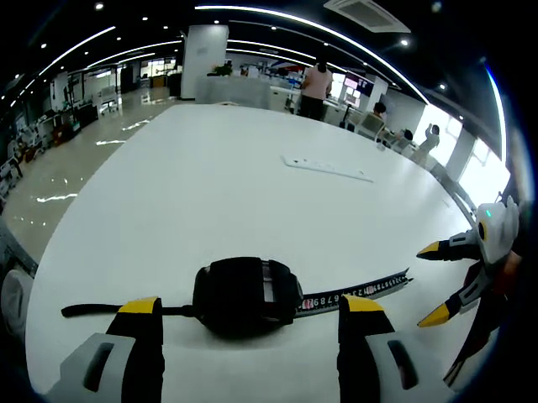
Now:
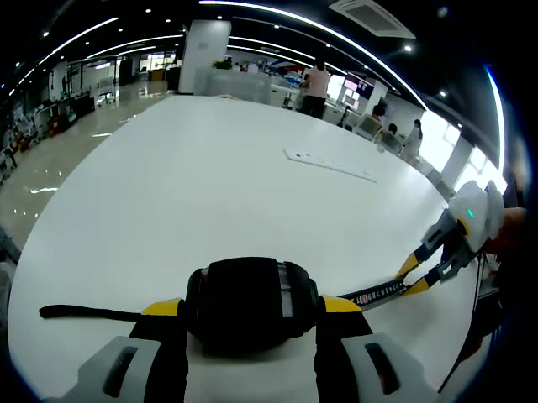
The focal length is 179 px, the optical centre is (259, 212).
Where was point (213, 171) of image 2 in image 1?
[216, 181]
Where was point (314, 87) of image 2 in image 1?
[312, 89]
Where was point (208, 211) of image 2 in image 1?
[211, 218]
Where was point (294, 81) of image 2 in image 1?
[295, 82]
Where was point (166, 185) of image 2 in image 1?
[174, 196]
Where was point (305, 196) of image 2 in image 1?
[301, 200]
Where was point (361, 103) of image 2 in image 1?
[362, 101]
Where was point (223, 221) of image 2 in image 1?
[225, 226]
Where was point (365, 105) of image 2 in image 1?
[366, 102]
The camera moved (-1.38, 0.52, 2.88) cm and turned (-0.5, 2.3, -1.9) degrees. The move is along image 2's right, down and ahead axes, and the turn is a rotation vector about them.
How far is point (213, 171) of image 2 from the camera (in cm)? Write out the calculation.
Same point in image 1: (216, 181)
Lens distortion: small
With the camera's turn undone = (216, 181) rotated by (0.5, -2.3, 1.9) degrees = (209, 178)
Disparity in y = 178 - 171 = 7 px, too small to triangulate
Depth by eye: about 28.0 cm
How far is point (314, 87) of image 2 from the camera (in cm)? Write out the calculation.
Same point in image 1: (312, 89)
Lens distortion: too large to triangulate
Depth by eye: about 230.9 cm
